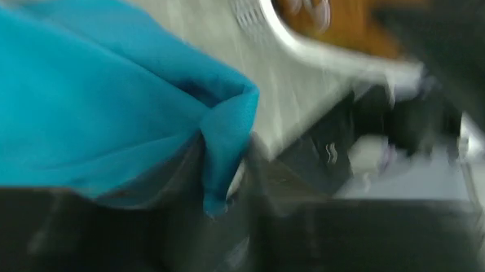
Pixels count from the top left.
The straight-line distance between the gripper tips and the cloth seen at (92, 96) is 150 millimeters.
